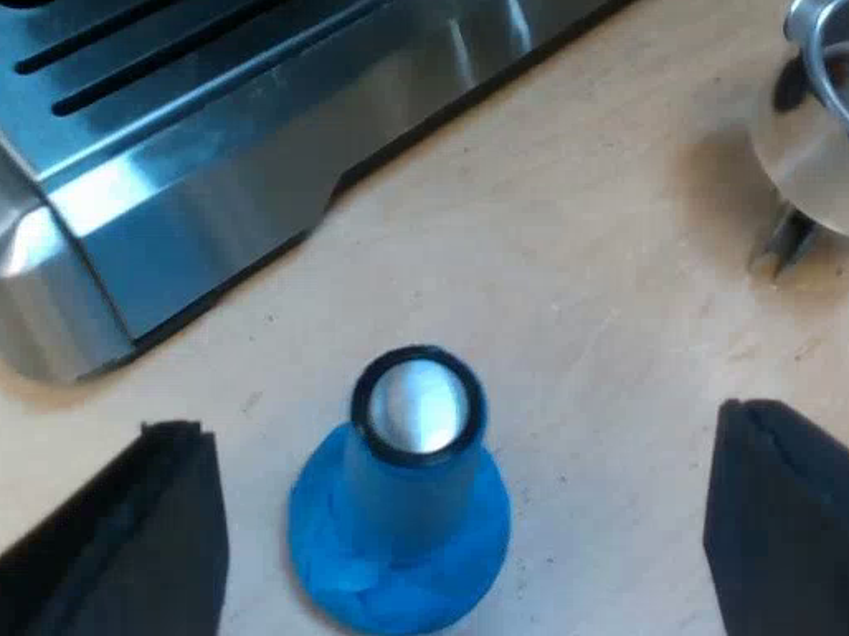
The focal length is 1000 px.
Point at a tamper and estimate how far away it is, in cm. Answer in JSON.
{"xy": [400, 529], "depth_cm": 19.6}
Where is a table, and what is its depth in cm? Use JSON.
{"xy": [607, 289], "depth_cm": 27.9}
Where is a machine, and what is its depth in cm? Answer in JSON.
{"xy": [227, 91], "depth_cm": 23.4}
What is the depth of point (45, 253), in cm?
21.0
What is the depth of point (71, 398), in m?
0.25
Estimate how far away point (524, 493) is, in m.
0.24
